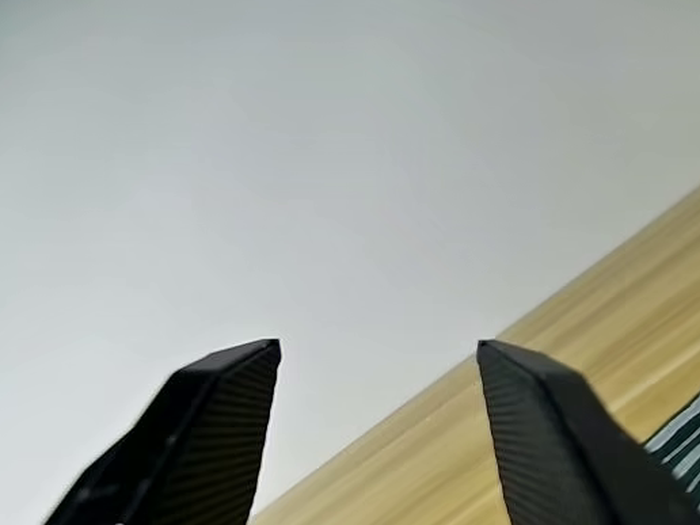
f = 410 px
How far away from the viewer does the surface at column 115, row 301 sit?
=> About 70.5 cm
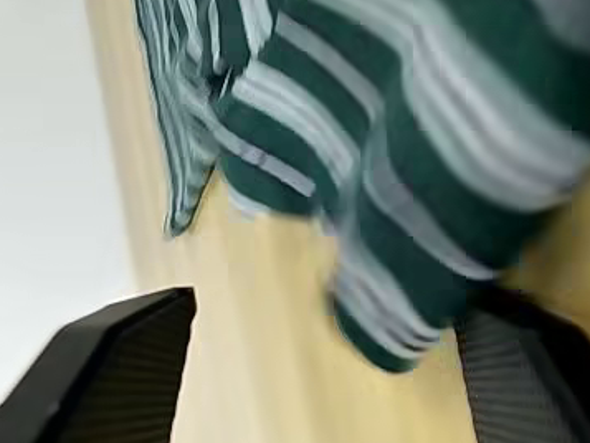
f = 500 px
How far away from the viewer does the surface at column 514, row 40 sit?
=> About 7.4 cm
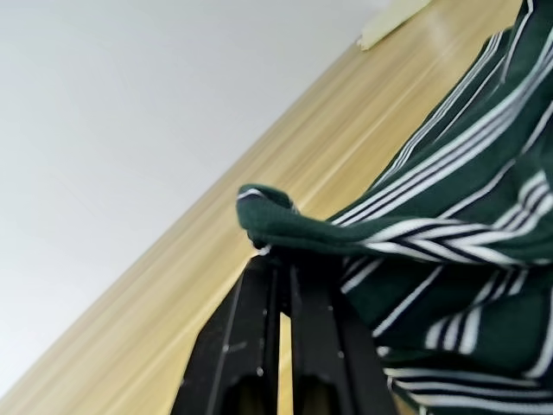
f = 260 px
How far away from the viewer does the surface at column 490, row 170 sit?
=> About 14.7 cm
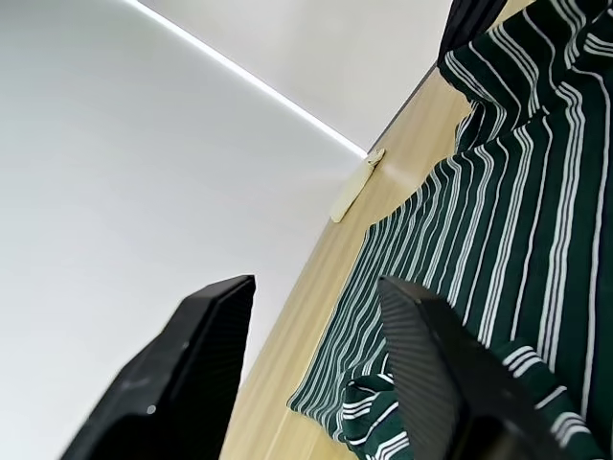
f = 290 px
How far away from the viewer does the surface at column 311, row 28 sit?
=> About 75.6 cm
